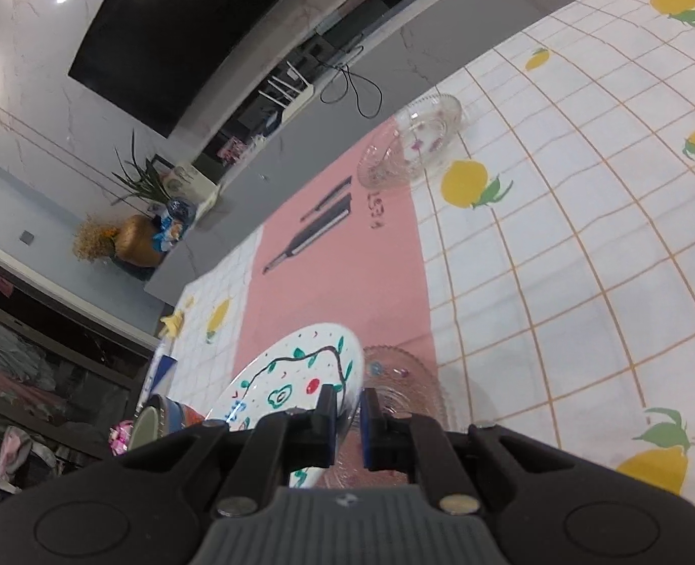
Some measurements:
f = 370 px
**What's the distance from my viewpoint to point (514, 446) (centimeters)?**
7.6cm

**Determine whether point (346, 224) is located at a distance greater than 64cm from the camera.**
no

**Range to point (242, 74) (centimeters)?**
151.1cm

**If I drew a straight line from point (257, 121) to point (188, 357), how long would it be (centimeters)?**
141.9cm

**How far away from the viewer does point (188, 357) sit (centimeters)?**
62.5cm

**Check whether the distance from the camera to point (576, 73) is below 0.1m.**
no

